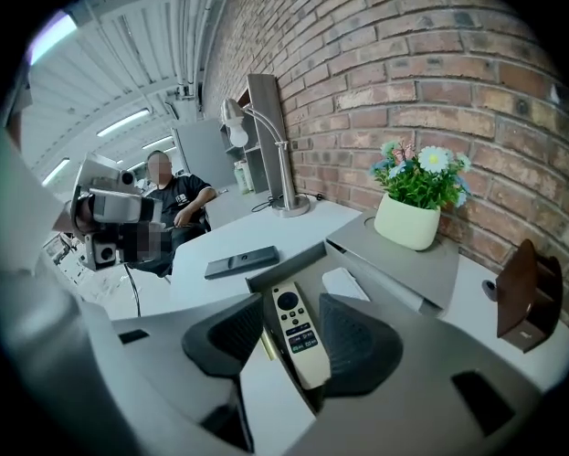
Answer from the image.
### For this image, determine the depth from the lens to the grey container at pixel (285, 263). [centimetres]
Approximately 26.0 centimetres

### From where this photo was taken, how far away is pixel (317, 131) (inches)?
Approximately 17.3 inches

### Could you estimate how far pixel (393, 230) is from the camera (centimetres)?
Approximately 21.7 centimetres

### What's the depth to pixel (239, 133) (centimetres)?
Approximately 32.7 centimetres

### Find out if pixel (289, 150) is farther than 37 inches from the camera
Nope

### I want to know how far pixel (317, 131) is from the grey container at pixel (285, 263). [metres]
Approximately 0.475 metres

